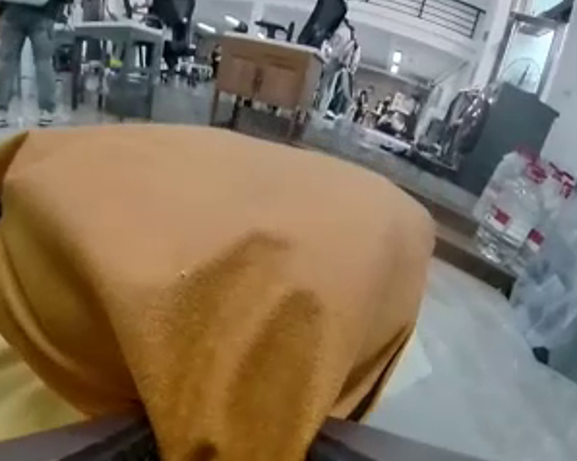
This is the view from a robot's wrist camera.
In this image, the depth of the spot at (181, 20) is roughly two hundred seventy-six centimetres.
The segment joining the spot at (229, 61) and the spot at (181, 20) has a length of one hundred seventy-five centimetres.
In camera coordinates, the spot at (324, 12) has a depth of one hundred ninety-eight centimetres.
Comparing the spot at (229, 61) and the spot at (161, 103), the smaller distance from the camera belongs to the spot at (229, 61).
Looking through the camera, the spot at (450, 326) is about ninety-nine centimetres away.
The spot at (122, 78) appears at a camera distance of two hundred twenty-three centimetres.
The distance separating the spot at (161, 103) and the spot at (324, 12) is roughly one hundred fifty-eight centimetres.
